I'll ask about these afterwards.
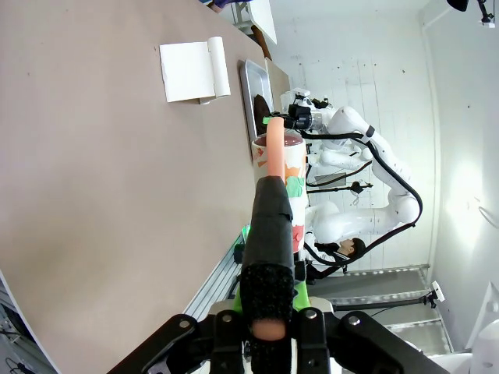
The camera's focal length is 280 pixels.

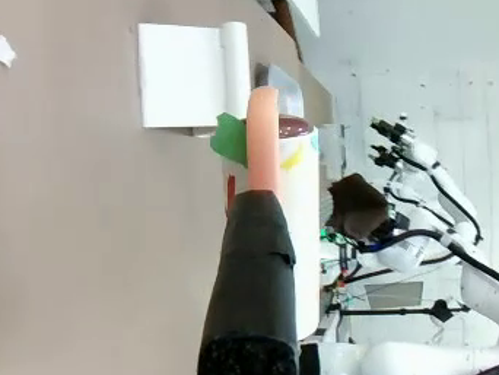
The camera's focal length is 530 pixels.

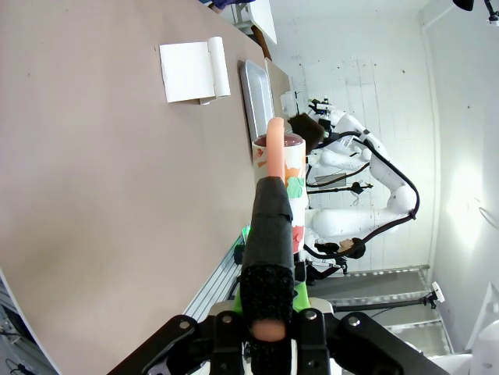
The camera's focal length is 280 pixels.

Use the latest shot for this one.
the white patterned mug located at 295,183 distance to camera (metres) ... 0.20
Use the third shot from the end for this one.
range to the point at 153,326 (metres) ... 0.36
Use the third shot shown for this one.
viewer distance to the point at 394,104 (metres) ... 3.40
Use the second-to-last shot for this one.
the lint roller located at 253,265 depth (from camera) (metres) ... 0.12
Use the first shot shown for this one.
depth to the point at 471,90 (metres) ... 2.18
